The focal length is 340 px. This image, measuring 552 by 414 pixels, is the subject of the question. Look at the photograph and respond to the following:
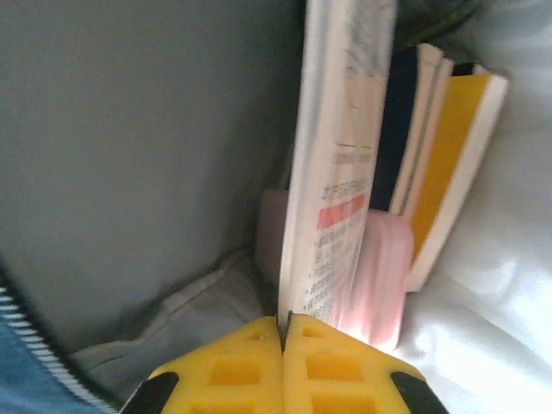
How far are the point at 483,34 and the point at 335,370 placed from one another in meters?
0.236

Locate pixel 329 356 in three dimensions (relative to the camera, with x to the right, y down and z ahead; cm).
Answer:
(1.1, 3.0, 7.1)

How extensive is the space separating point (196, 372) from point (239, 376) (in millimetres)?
12

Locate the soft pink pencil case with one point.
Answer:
(384, 276)

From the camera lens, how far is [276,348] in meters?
0.073

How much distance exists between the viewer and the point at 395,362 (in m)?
0.066

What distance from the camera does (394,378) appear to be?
2.39 inches

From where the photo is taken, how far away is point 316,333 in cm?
8.0

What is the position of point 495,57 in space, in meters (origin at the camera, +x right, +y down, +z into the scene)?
(0.134, -0.094, 0.206)

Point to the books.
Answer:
[448, 165]

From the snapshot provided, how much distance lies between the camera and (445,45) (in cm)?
24.5

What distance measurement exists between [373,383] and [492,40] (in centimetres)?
23.1

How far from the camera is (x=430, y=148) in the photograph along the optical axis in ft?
0.718

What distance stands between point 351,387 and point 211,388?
24mm

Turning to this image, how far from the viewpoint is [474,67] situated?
210 mm

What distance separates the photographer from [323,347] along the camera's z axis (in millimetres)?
73
